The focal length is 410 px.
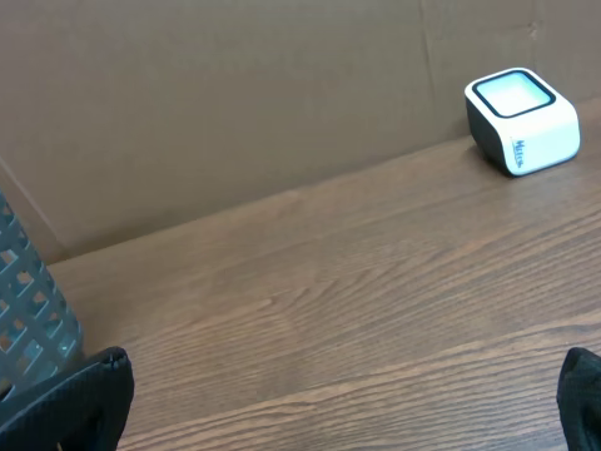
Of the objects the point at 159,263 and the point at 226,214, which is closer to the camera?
the point at 159,263

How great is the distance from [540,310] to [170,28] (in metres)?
0.547

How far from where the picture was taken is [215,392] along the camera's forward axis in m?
0.334

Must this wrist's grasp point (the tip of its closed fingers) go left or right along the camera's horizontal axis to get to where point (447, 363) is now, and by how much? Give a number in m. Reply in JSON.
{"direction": "right", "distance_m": 0.096}

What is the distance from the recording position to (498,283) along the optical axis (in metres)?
0.322

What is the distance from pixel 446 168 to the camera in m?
0.525

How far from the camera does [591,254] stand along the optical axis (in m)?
0.311

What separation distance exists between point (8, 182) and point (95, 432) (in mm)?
747

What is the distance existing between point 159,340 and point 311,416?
20.4 centimetres

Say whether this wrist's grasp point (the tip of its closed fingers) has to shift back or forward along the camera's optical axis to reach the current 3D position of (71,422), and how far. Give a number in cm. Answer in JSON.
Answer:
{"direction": "back", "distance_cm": 2.3}

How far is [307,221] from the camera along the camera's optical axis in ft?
1.739

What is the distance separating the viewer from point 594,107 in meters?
0.530

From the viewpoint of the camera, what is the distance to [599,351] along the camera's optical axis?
9.55 inches

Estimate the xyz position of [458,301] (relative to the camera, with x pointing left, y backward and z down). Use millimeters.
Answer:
(-130, -322, 62)

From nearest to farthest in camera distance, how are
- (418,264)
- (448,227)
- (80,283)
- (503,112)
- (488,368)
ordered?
(488,368)
(418,264)
(448,227)
(503,112)
(80,283)

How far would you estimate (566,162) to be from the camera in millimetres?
436

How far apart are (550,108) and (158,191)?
568mm

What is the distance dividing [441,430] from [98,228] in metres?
0.653

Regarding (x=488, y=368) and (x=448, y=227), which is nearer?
(x=488, y=368)

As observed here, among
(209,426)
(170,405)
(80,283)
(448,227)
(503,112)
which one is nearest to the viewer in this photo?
(209,426)

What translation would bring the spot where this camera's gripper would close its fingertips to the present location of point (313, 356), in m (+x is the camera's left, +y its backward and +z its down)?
(-0.003, -0.234, 0.072)

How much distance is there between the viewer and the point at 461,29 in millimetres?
528

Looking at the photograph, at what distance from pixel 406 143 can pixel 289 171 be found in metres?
0.185

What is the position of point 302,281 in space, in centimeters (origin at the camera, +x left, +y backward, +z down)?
(-0.3, -42.2, 5.7)

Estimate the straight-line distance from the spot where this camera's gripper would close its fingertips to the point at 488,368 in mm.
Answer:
214

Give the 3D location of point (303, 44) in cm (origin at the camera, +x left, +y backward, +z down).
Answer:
(-0.5, -55.3, -24.5)
